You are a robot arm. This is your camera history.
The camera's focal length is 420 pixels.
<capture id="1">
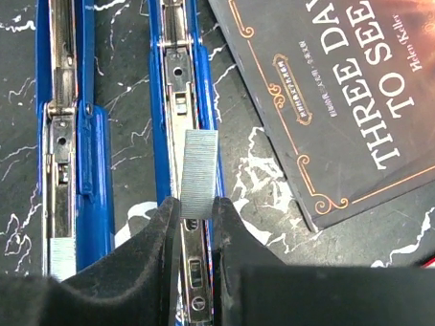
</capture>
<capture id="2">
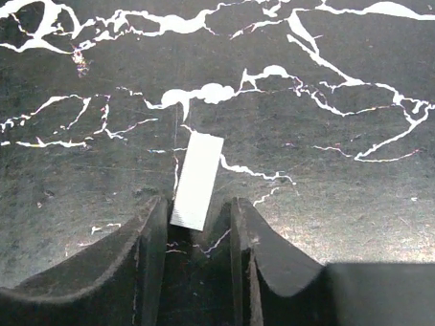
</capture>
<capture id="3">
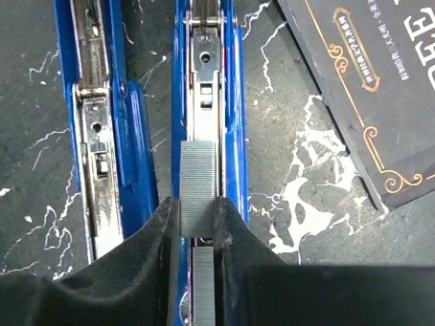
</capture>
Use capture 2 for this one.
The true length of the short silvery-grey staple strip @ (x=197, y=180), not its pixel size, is four centimetres.
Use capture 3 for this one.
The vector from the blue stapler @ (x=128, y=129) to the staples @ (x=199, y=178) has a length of five centimetres.
